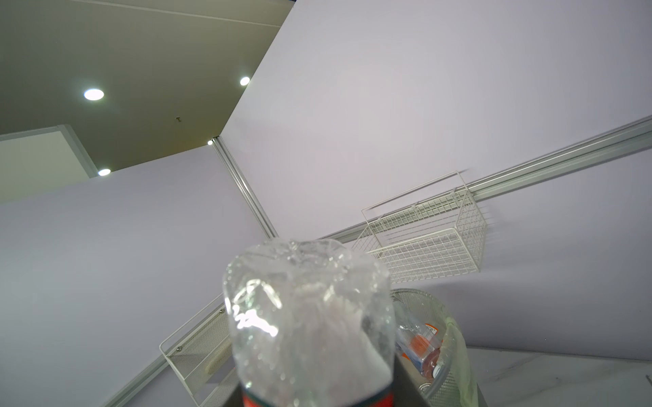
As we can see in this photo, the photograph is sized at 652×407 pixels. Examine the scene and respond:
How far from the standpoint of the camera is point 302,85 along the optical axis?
61.8 centimetres

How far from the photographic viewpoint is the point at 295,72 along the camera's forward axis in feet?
2.015

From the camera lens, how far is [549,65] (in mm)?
348

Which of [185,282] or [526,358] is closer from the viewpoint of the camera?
[526,358]

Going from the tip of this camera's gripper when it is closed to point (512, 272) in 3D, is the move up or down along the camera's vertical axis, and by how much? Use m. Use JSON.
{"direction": "down", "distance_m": 0.100}

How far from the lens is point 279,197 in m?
0.867

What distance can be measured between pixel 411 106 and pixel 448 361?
1.376 feet

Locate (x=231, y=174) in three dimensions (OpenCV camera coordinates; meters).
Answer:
(-0.379, -0.096, 0.957)

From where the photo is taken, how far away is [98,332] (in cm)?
59.3

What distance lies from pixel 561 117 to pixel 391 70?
292 mm

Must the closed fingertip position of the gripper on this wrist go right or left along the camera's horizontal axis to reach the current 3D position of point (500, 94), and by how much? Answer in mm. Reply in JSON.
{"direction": "right", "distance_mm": 307}

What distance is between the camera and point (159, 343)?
0.661m

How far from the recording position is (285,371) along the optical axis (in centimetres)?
6.0

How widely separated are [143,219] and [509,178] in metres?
0.973

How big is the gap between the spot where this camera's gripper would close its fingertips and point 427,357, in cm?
37.1

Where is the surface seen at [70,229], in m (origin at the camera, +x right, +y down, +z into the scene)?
(-0.681, 0.079, 0.617)

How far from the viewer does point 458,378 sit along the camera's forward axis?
292 mm

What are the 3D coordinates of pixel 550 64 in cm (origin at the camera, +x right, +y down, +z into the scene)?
(34.8, -19.1, 34.7)

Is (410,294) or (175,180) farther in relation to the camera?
(175,180)

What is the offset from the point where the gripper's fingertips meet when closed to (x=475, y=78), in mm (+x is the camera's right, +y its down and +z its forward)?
(271, -248, 308)

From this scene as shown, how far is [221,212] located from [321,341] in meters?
0.921

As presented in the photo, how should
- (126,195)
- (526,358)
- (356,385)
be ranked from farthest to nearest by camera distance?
(126,195) > (526,358) > (356,385)

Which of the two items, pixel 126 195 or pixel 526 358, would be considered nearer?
pixel 526 358

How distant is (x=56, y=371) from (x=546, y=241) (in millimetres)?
1097

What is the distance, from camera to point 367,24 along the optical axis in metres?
0.467

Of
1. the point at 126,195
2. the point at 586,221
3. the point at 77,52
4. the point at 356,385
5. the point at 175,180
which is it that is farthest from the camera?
the point at 77,52

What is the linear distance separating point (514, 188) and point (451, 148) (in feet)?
0.425
